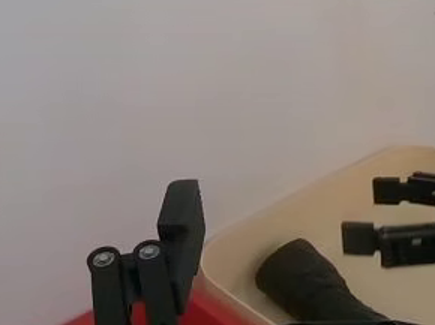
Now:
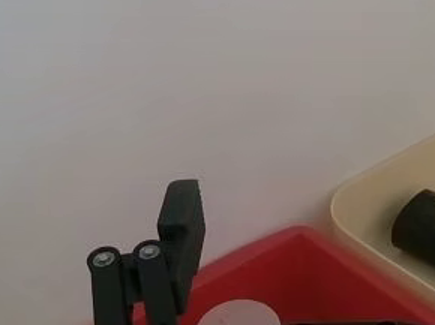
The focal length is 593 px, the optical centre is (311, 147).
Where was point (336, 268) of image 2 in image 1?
[203, 318]
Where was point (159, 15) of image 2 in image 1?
[26, 85]
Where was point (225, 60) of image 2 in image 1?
[94, 125]
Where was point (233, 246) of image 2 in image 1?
hidden
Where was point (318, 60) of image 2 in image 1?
[187, 123]
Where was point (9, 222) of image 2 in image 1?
out of view
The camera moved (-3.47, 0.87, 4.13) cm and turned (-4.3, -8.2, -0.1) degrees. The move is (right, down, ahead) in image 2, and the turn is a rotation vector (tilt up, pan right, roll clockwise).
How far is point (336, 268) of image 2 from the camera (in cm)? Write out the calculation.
Same point in image 1: (203, 318)
Lens distortion: small
With the camera's turn undone = (203, 318) rotated by (4.3, 8.2, 0.1) degrees = (290, 268)
Disparity in x = 290 - 336 = -46 px
Pixels from centre = 290 - 311 = -21 px
Depth = (focal length * move right - pixels from centre * move ahead) / disparity = (593 * (-3.47) - (-21) * 4.13) / (-46) = (-2057.71 - (-86.73)) / (-46) = -1970.98 / (-46) = 42.8 cm
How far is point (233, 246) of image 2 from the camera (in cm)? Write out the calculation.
Same point in image 1: hidden, so can't triangulate
Depth ~ 42.9 cm
